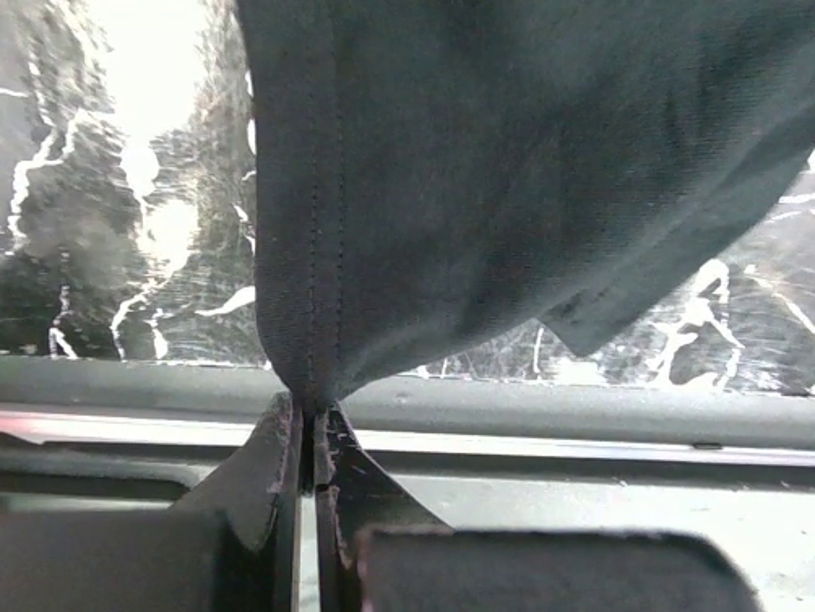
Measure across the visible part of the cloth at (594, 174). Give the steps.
True size ~ 13.7 cm
Edges: (258, 174), (796, 174)
Size in the image = 796 - 258 = 538 px
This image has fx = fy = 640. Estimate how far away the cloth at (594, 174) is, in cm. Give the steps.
Depth = focal length * true size / size in the image = 640 * 13.7 / 538 = 16.3 cm
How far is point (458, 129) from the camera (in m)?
0.154
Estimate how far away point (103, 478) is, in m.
0.227
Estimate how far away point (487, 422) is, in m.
0.218
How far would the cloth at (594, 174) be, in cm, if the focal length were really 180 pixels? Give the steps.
Depth = focal length * true size / size in the image = 180 * 13.7 / 538 = 4.6 cm
